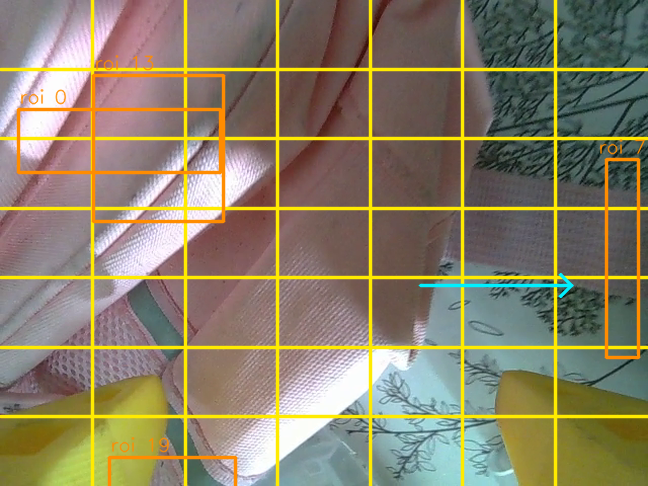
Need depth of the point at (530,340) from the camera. About 10.8 cm from the camera.
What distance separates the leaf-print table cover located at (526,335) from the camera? It's roughly 10.9 cm from the lens.
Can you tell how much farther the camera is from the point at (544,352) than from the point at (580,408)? It's 3.7 cm farther away.
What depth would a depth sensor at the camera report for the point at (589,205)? About 10.0 cm.
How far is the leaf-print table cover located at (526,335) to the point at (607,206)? About 3.9 cm apart.
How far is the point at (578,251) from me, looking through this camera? 10.2 cm from the camera.
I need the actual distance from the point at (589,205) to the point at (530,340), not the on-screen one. I get 3.9 cm.
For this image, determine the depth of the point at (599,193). It's roughly 9.9 cm from the lens.
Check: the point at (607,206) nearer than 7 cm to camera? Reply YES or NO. NO
